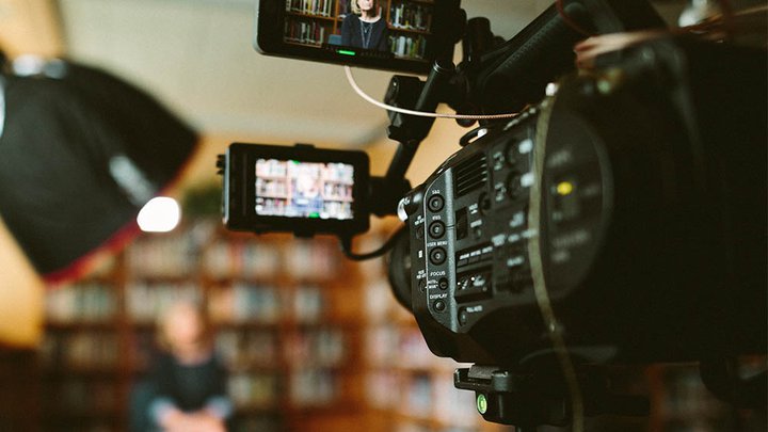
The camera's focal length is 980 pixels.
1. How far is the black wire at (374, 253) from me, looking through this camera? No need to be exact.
About 0.90 metres from the camera.
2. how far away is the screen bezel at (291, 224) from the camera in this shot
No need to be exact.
Looks like 0.89 metres.
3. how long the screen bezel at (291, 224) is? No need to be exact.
Around 0.13 metres, longest side.
